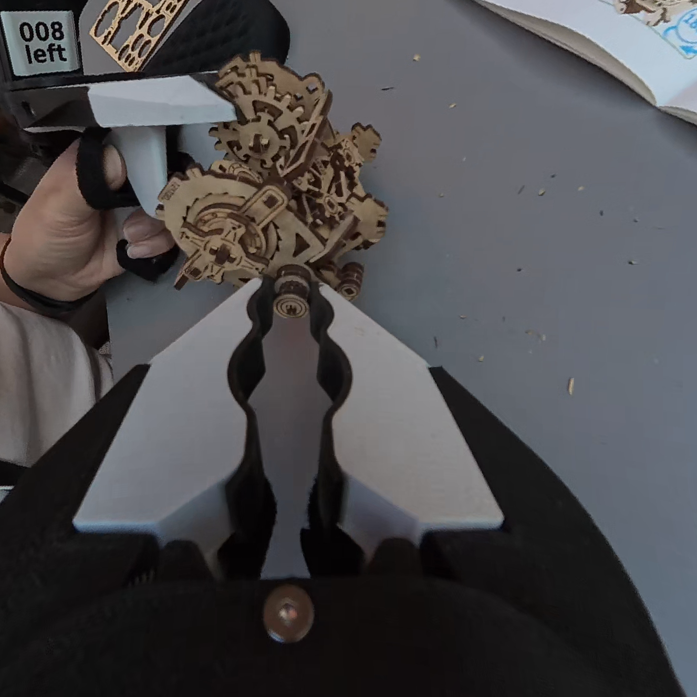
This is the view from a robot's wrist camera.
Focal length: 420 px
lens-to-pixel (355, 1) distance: 243 millimetres
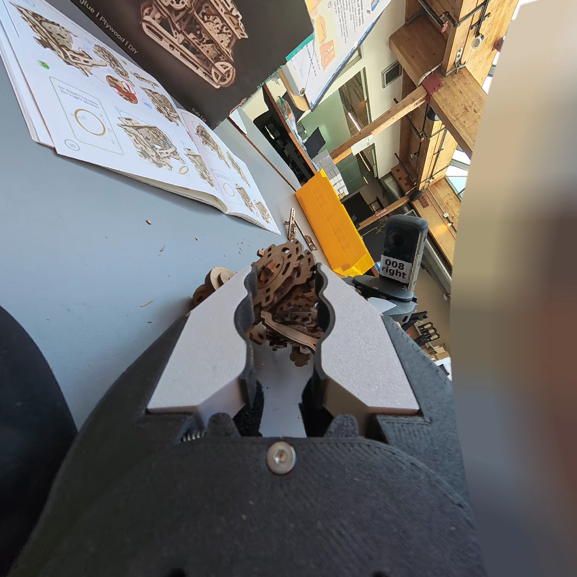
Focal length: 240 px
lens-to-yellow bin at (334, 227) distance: 659 millimetres
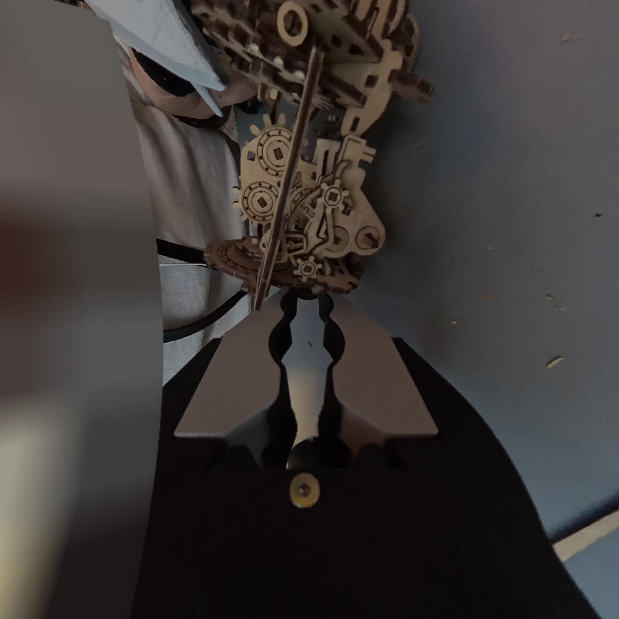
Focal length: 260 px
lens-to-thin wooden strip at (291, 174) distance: 83 millimetres
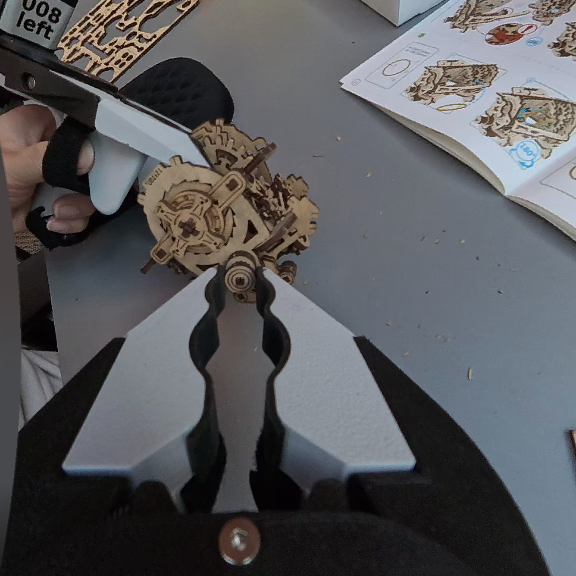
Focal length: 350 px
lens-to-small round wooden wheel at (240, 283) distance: 135 millimetres
